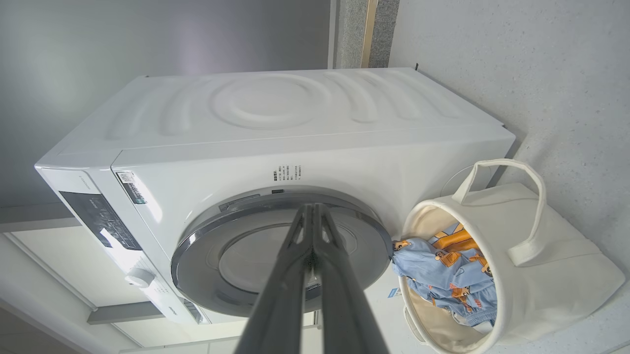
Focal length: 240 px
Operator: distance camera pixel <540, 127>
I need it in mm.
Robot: 432 mm.
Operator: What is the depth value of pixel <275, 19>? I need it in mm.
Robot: 1131 mm.
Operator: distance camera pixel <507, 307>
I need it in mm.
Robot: 288 mm.
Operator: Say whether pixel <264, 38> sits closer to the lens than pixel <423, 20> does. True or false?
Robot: False.
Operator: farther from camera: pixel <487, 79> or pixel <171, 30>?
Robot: Pixel <171, 30>.
